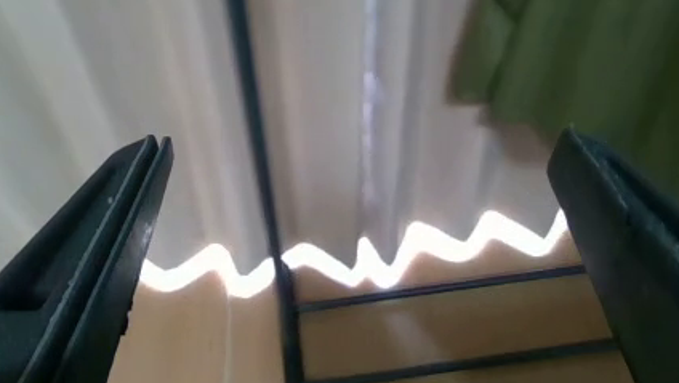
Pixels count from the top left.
<question>What's the distance from my viewpoint to point (x=346, y=161)?</question>
<answer>Estimated at 35.3 in.</answer>
<question>Give me the range from the camera to point (x=556, y=294).</question>
<answer>Around 42.3 in.</answer>
<question>Estimate the camera's range to point (x=281, y=48).</question>
<answer>About 30.1 in from the camera.</answer>
